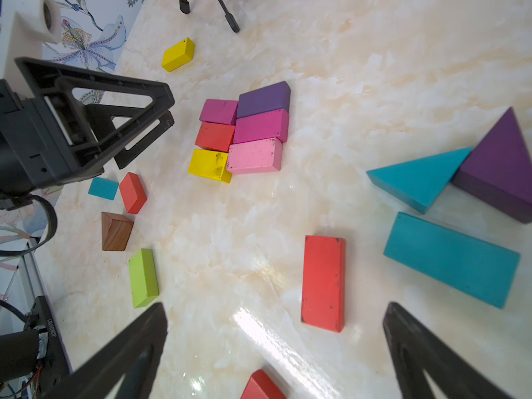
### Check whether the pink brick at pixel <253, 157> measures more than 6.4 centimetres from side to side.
no

